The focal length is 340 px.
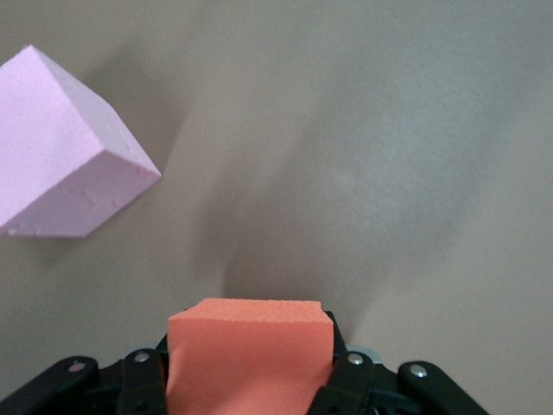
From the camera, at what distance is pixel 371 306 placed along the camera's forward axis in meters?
0.186

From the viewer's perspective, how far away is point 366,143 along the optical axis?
195 mm

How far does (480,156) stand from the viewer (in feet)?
0.621

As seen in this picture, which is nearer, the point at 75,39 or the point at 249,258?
the point at 249,258

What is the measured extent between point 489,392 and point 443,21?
21.1 cm

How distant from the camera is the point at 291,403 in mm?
116

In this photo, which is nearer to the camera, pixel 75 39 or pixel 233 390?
pixel 233 390

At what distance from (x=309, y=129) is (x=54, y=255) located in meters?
0.173

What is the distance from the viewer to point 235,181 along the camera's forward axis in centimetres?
19.8

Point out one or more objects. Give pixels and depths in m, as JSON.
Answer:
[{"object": "pink cube", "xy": [66, 151], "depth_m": 0.142}, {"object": "small matte orange cube", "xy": [249, 352], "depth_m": 0.118}]

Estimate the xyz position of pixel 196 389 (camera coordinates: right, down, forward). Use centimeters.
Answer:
(-2.9, 6.2, 11.6)

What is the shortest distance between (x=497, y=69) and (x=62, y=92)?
22.8cm

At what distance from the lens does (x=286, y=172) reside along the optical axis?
197 millimetres

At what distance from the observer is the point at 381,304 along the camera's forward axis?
186mm

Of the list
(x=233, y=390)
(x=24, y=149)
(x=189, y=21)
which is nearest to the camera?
(x=233, y=390)

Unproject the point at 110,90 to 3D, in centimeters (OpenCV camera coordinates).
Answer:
(-10.7, -7.6, 21.0)

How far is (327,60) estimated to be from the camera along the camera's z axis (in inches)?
7.92

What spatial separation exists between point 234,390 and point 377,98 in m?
0.169
